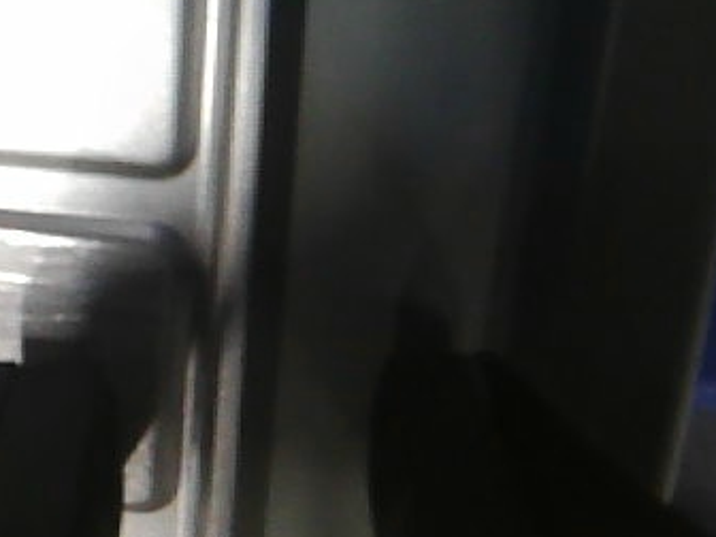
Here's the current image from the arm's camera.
Input: Range to pixel (689,497)?
A. 2.7 inches B. 5.4 inches
Output: B
Input: distance camera pixel (109,145)
A. 0.4 inches B. 2.1 inches C. 4.5 inches D. 1.0 inches
Output: C
Input: how far is pixel (493,535) from pixel (109,145) in real life
A. 2.3 inches B. 0.9 inches C. 1.4 inches
Output: A
Input: Which is closer to where the photo was taken from, pixel (493,535) or pixel (47,37)?
A. pixel (47,37) B. pixel (493,535)
Output: B
Input: Please tell me the depth of pixel (548,354) as seen from the camera.
A. 4.9 inches B. 2.9 inches
Output: A
